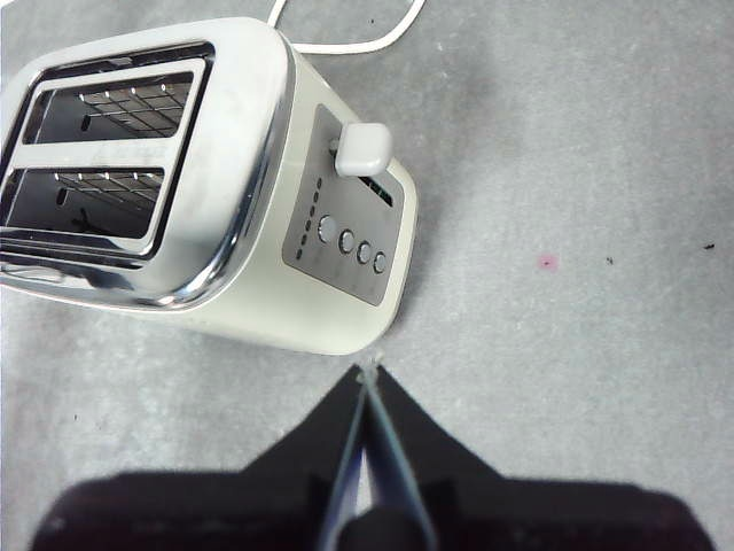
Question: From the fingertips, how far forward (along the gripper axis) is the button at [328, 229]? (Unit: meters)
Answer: 0.148

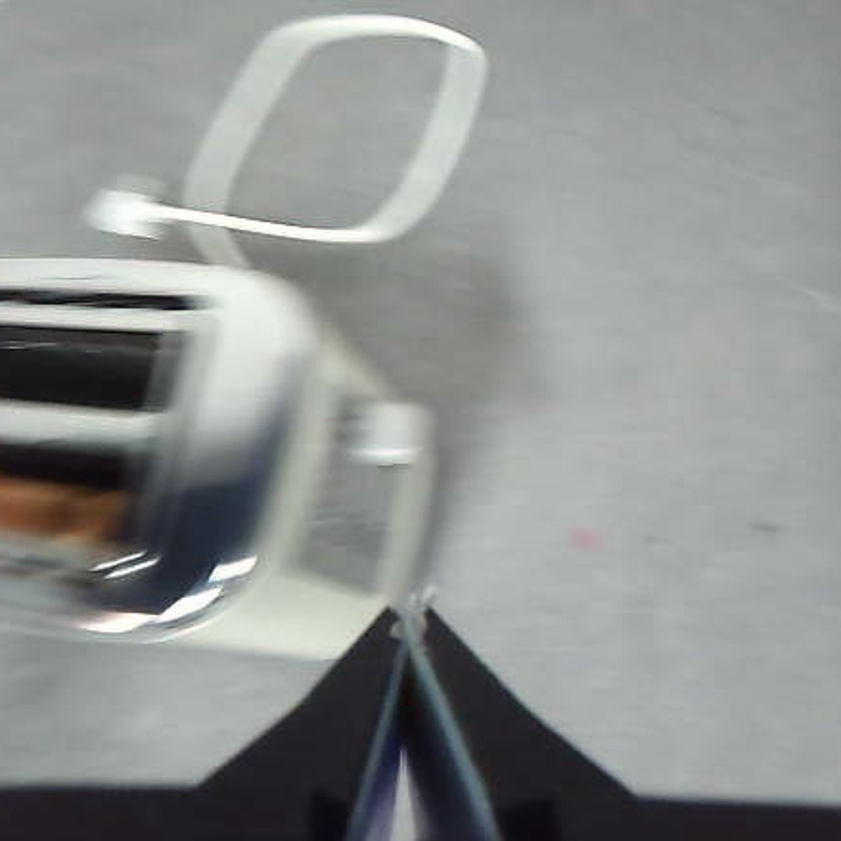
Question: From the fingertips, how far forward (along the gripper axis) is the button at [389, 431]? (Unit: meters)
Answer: 0.228

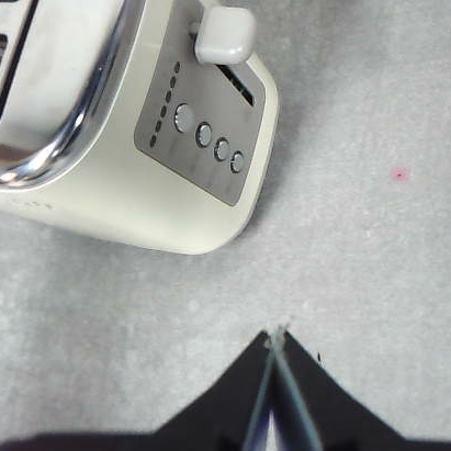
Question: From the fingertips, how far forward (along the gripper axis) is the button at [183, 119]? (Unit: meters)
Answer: 0.142

